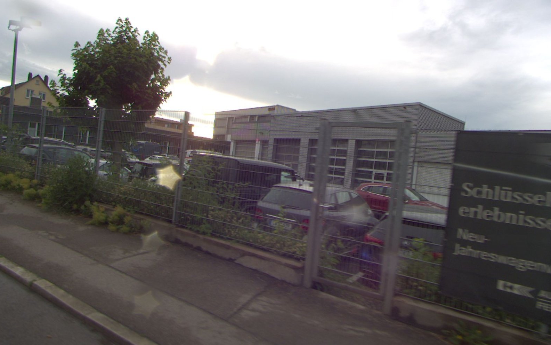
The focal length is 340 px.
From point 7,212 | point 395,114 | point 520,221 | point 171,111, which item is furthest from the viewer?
point 395,114

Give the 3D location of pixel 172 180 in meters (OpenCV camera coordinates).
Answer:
(-1.86, 0.14, 6.22)

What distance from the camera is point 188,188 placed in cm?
601

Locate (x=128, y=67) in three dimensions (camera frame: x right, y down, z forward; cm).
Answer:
(-429, -296, 1004)

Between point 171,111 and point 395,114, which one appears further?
point 395,114

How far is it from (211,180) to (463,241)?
423 centimetres

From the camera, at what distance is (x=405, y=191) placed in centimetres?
388

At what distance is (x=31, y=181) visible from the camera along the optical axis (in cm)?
871

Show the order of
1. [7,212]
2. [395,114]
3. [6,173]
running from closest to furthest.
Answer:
[7,212] → [6,173] → [395,114]

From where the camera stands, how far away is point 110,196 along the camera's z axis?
7192 mm

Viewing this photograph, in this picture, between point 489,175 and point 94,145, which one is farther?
point 94,145

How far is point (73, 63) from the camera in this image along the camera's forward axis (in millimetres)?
9845

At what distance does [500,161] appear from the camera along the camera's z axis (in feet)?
11.3

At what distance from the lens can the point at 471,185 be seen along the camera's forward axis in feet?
11.6

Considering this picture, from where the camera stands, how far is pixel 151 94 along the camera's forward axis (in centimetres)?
1077

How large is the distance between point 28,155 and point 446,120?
79.6 feet

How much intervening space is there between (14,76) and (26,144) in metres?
4.20

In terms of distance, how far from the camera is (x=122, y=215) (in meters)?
6.29

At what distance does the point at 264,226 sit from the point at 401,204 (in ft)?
7.90

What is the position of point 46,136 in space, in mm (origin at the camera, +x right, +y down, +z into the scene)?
(-5563, -827, 8327)

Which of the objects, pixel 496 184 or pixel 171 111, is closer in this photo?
pixel 496 184

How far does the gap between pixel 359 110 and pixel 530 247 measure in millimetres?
23079

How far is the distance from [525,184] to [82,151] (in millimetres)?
7827
